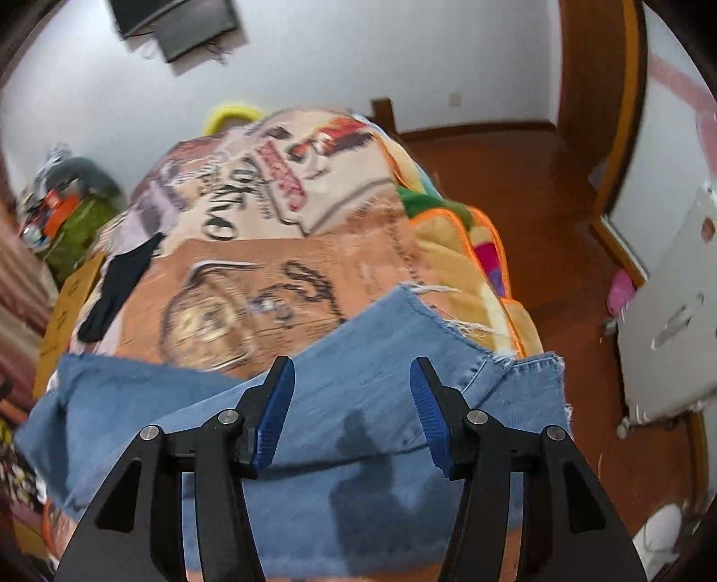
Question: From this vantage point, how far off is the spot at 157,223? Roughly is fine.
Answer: 56cm.

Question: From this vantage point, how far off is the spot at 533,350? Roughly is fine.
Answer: 23cm.

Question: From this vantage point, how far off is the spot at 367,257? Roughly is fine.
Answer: 32cm.

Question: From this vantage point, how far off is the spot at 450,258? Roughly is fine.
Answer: 28cm.

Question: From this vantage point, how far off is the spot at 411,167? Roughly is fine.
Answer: 37cm.

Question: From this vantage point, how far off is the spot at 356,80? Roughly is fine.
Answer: 112cm.

